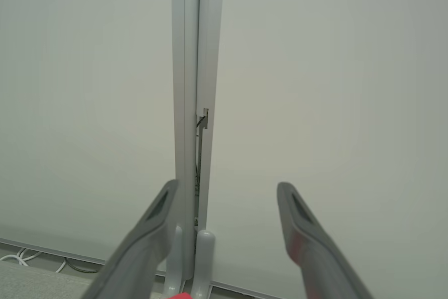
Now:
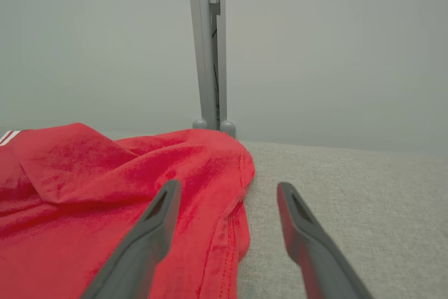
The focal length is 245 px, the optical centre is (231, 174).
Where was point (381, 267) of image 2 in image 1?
out of view
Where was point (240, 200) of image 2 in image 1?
out of view
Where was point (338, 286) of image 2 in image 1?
on the gripper
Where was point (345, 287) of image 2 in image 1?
on the gripper
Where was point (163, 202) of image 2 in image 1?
on the gripper
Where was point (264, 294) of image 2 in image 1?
out of view
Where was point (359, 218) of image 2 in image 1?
out of view
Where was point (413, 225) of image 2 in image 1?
out of view
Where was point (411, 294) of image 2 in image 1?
out of view
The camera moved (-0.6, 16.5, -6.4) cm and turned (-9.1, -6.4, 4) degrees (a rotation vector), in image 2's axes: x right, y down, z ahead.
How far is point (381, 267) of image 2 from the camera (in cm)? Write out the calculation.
Same point in image 1: out of view, so can't triangulate
Estimated depth ≈ 17.5 cm
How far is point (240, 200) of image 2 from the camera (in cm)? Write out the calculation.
Same point in image 1: out of view, so can't triangulate
Estimated depth ≈ 22.1 cm
